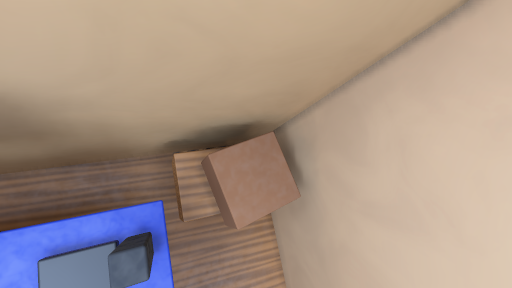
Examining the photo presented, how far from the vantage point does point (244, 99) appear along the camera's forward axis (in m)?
0.943

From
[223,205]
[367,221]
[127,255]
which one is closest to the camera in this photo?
[127,255]

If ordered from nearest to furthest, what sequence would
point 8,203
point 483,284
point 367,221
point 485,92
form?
point 485,92 → point 483,284 → point 367,221 → point 8,203

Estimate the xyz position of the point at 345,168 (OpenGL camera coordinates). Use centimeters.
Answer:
(39.3, -10.8, -104.6)

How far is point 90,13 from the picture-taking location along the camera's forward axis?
15.88 inches

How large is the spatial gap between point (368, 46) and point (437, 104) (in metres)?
0.258

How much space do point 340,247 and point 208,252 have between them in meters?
0.890

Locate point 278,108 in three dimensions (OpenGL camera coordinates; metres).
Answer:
(0.109, 0.172, -1.152)

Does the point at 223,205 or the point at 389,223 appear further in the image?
the point at 223,205

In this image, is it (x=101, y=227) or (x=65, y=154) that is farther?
(x=65, y=154)

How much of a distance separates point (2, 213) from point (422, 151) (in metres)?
1.985

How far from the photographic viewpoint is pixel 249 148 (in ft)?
3.640

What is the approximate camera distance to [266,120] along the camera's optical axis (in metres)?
1.329

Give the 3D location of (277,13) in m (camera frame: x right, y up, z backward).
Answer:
(0.045, 0.272, -0.496)

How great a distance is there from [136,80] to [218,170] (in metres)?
0.510

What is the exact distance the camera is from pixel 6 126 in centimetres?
75.5

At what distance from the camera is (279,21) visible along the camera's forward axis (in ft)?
1.713

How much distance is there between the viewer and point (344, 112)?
1011 mm

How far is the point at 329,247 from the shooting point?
3.990 feet

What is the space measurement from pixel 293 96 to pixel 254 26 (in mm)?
532

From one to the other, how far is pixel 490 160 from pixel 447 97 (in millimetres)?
190

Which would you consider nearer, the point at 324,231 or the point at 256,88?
the point at 256,88

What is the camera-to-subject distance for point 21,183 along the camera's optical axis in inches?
52.58
